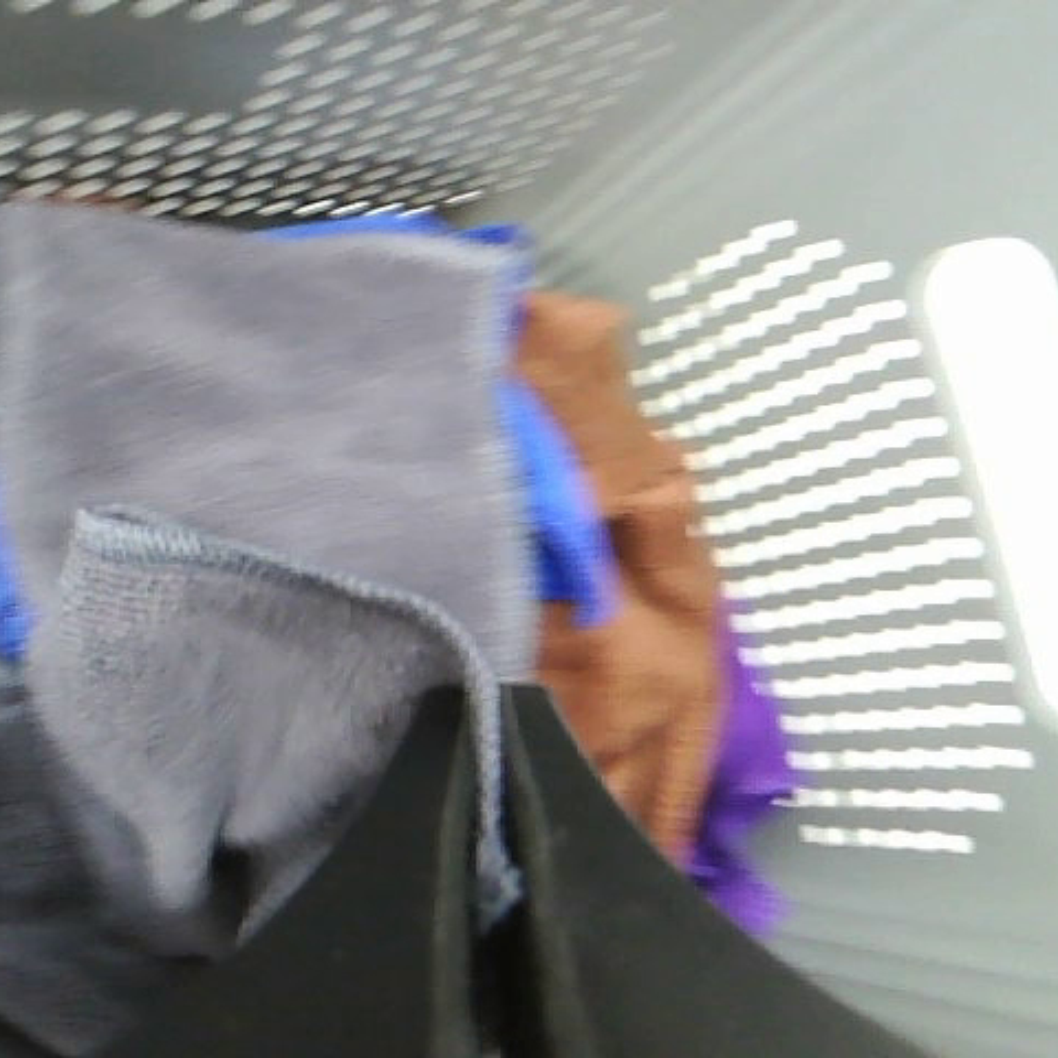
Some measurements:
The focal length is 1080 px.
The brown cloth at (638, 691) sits 10.2 in from the camera.
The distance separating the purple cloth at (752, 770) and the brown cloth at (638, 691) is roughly 2.7 in.
